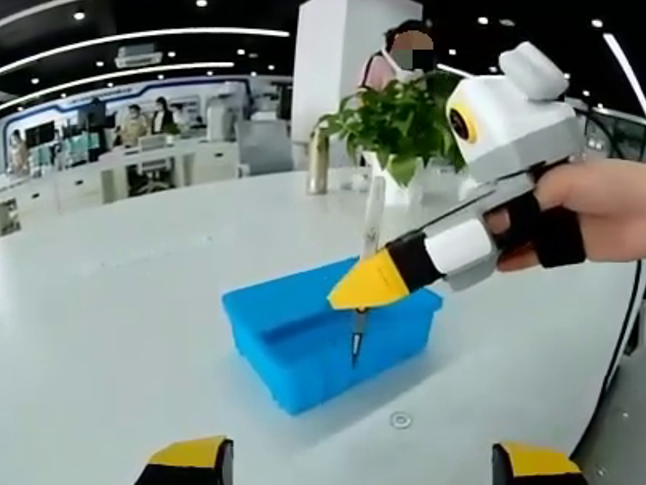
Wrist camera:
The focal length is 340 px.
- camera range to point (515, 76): 149 mm
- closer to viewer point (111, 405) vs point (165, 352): point (111, 405)
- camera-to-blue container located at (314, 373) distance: 226 mm
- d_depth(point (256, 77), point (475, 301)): 4303 mm
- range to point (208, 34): 4029 mm
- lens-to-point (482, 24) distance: 3118 mm
